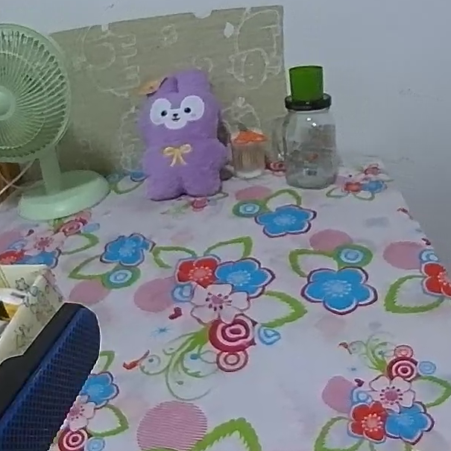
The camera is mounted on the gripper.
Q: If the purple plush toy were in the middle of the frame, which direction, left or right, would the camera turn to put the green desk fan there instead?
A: left
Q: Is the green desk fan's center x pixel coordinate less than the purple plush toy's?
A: yes
